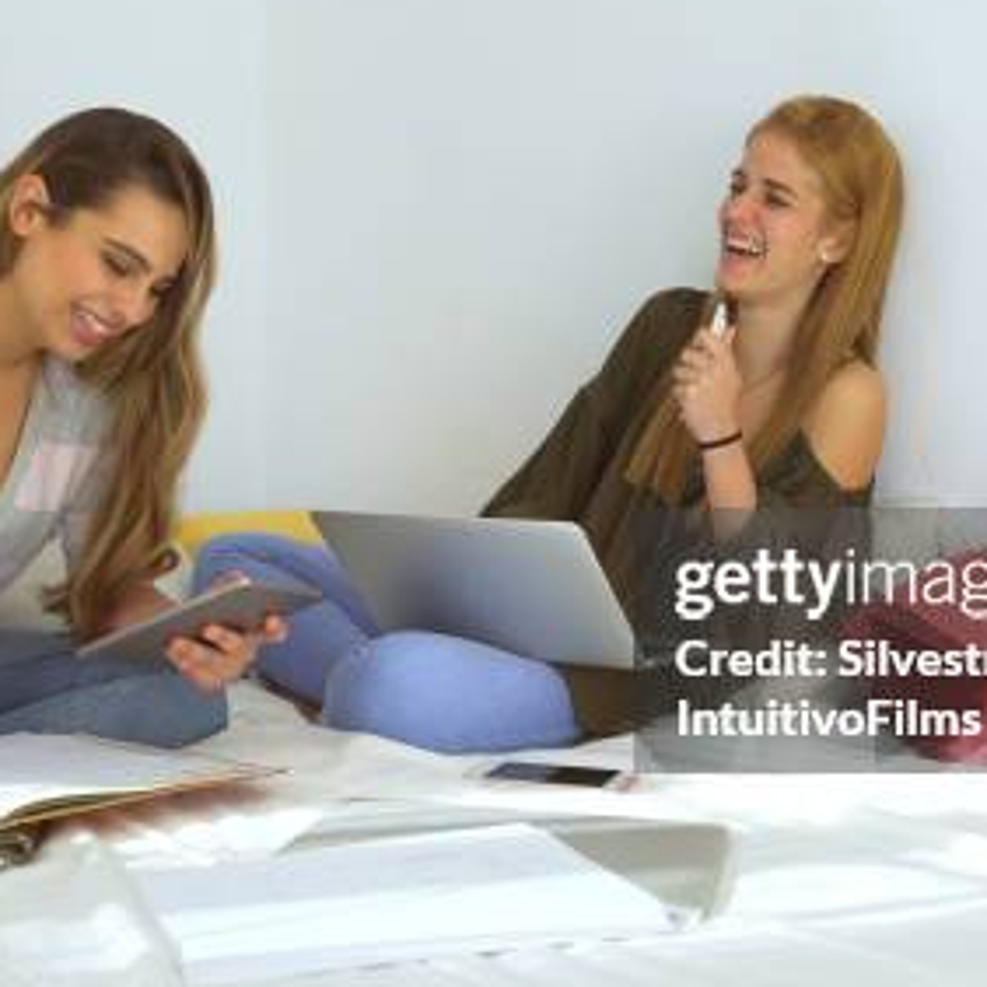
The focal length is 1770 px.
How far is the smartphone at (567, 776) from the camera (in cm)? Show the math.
Edge pixels: (487, 770), (633, 781)
Physical span across the view: about 11.1 cm
Apparent span = sqrt((633 - 487)^2 + (781 - 770)^2) = 146 px
Depth = focal length * physical span / apparent span = 1770 * 11.1 / 146 = 134.6 cm
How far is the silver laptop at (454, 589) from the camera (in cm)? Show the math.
Edge pixels: (313, 515), (635, 664)
Physical span across the view: about 32.2 cm
Apparent span = sqrt((635 - 313)^2 + (664 - 515)^2) = 355 px
Depth = focal length * physical span / apparent span = 1770 * 32.2 / 355 = 160.5 cm
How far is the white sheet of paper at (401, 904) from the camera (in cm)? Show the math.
Edge pixels: (159, 935), (637, 884)
Physical span across the view: about 25.2 cm
Apparent span = sqrt((637 - 159)^2 + (935 - 884)^2) = 481 px
Depth = focal length * physical span / apparent span = 1770 * 25.2 / 481 = 92.7 cm
